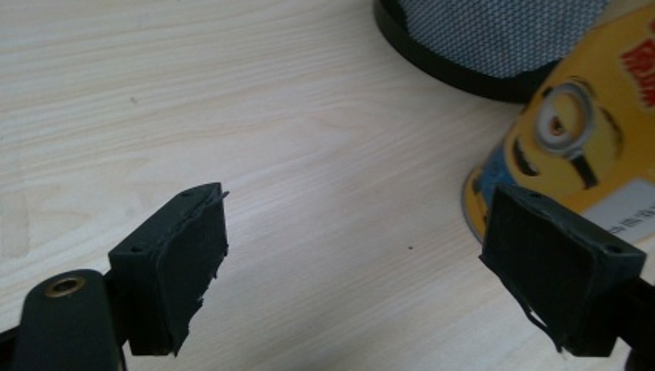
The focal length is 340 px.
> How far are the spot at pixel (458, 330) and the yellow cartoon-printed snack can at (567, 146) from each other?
About 3.3 inches
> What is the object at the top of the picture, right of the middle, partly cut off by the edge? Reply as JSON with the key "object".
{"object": "black mesh container"}
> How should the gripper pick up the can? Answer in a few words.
Grip gently around its sides.
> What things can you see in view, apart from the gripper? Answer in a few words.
A yellow cartoon can, a black mesh container and a pale wooden surface.
